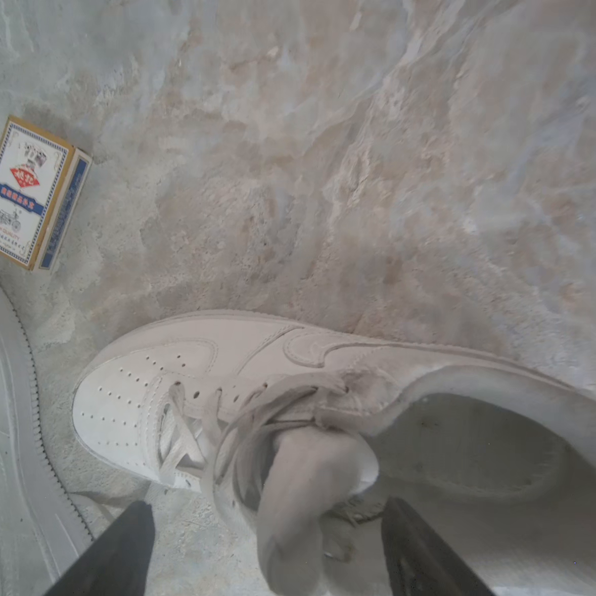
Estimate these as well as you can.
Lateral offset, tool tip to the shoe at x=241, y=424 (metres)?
0.010 left
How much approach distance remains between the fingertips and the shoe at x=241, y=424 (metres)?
0.027
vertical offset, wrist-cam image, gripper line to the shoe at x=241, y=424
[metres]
0.004 up
